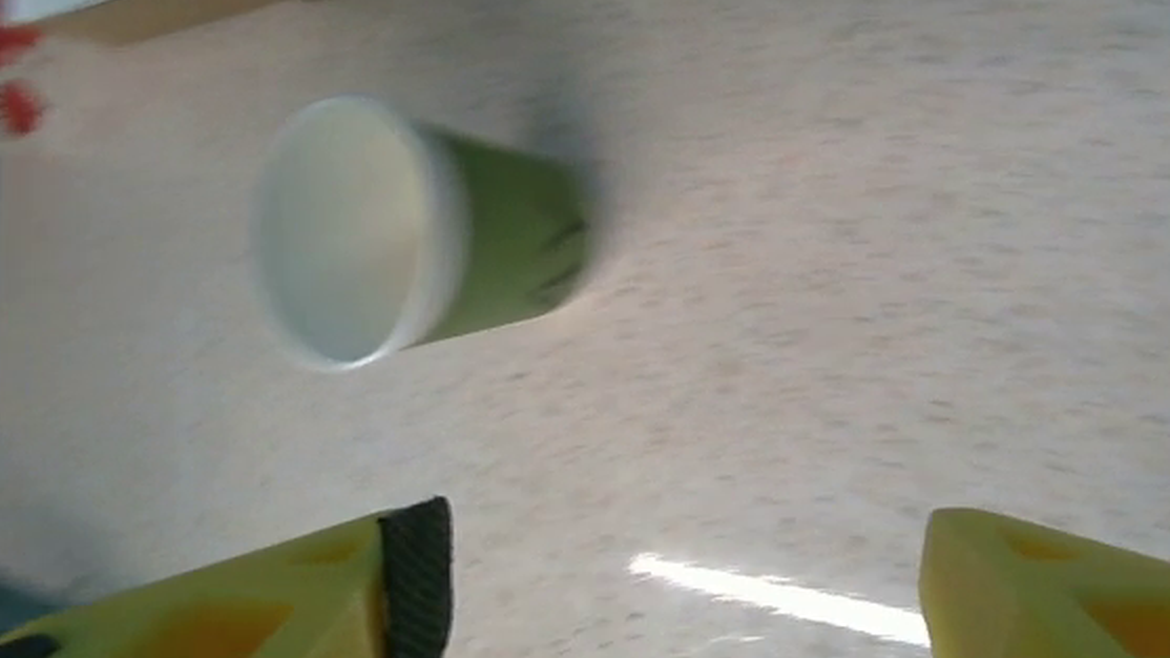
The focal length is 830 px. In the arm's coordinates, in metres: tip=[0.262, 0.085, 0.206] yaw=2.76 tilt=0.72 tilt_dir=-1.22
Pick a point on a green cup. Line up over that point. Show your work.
Green cup: at (343, 255)
Spot straight below the gripper: (991, 380)
Error right in the picture ≈ -0.199 m
Error up in the picture ≈ 0.043 m
Picture right, in the arm's axes = (cos(yaw), sin(yaw)) = (cos(2.76), sin(2.76)) = (-0.928, 0.372)
Picture up, in the arm's axes = (-sin(yaw), cos(yaw)) = (-0.372, -0.928)
Move = error right * picture right + error up * picture up = -0.199 * (-0.928, 0.372) + 0.043 * (-0.372, -0.928) = (0.169, -0.114) m
Target = tip + move = (0.262, 0.085) + (0.169, -0.114) = (0.431, -0.029) m
Distance to move = sqrt(0.169^2 + (-0.114)^2) = 0.204 m
Lined up before moving (within 0.02 m)? 0.204 >= 0.02, so no
